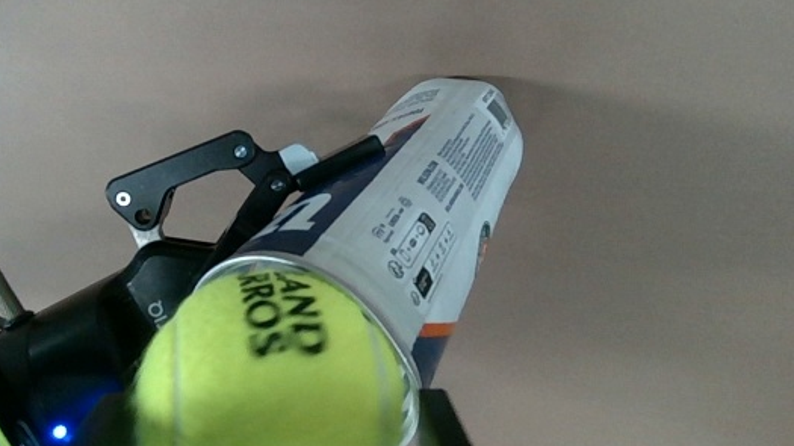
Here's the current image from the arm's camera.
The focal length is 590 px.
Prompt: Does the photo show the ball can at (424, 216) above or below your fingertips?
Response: above

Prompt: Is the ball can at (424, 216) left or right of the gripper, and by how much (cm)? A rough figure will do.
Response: right by 5 centimeters

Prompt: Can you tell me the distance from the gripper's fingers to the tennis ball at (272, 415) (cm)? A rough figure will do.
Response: ~4 centimeters

